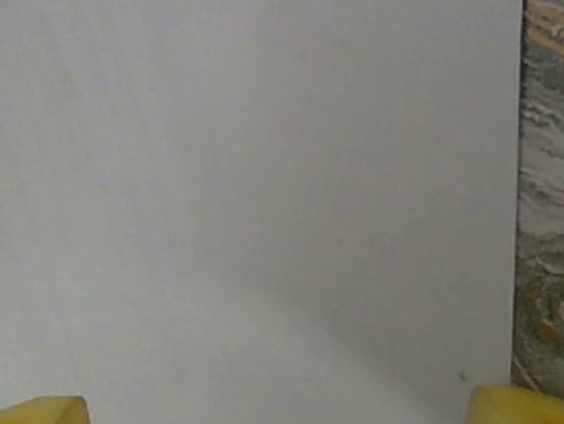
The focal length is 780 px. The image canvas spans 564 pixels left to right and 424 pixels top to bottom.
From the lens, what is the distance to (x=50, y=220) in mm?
145

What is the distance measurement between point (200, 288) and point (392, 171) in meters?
0.039

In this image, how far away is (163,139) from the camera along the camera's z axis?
12.4 cm

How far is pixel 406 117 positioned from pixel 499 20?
0.017 metres

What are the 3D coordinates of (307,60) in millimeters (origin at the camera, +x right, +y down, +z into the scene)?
(4, -21, 106)

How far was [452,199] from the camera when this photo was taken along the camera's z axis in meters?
0.097

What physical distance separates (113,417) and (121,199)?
0.130 feet

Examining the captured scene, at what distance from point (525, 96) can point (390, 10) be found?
0.068 feet

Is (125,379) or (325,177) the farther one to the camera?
(125,379)

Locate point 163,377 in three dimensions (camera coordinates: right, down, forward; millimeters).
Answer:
(-20, 27, 131)

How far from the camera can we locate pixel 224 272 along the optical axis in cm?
12.0

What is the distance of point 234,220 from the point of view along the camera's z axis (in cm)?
11.7

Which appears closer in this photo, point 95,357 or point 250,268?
point 250,268

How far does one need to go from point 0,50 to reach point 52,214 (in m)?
0.035

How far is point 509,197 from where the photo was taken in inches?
3.62

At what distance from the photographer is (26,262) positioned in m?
0.152

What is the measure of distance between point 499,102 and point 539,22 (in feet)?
0.033

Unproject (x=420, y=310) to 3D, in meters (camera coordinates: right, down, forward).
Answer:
(0.018, 0.012, 0.102)

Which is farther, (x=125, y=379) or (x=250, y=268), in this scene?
(x=125, y=379)

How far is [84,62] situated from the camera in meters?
0.134

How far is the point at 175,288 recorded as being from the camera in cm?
12.7
